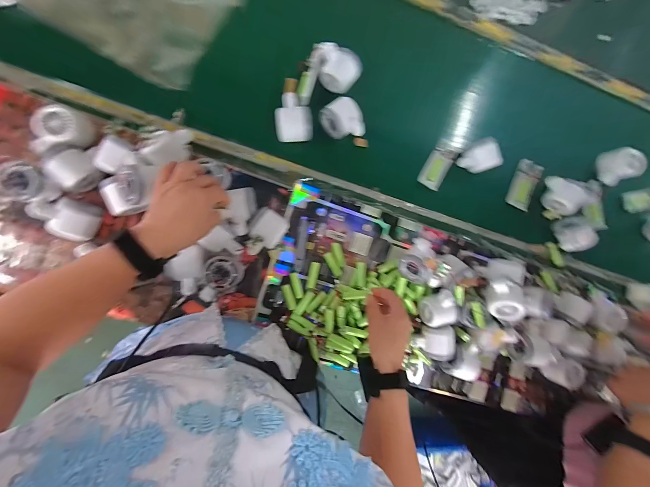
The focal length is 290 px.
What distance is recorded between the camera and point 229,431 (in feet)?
0.636

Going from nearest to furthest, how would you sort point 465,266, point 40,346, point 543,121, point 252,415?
1. point 252,415
2. point 40,346
3. point 465,266
4. point 543,121

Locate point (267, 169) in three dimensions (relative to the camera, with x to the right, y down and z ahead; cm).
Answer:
(-10.8, -13.9, 53.7)

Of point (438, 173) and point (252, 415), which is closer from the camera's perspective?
point (252, 415)

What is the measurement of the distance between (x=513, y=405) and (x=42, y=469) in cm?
72.8

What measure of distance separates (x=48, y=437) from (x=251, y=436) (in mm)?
111

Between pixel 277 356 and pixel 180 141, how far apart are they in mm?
384

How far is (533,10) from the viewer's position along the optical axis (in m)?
0.608

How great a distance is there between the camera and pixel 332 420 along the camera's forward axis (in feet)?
3.867

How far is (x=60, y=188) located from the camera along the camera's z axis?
1.482 feet

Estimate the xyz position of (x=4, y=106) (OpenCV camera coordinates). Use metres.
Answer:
(-0.519, -0.222, 0.462)

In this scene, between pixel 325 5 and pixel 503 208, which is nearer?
pixel 325 5

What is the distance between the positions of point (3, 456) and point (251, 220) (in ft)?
1.211

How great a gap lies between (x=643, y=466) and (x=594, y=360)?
8.42 inches

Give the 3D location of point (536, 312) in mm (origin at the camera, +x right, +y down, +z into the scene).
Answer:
(405, 133, 546)

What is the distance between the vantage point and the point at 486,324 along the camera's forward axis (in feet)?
1.745

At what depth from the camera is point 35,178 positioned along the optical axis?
437 millimetres

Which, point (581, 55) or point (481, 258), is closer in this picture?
point (481, 258)

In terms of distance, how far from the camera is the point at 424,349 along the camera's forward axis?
0.540m

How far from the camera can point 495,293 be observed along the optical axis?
19.94 inches

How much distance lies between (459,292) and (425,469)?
1051 millimetres

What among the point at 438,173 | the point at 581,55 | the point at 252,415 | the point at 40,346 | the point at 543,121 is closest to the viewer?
the point at 252,415

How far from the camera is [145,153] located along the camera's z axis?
44.3cm
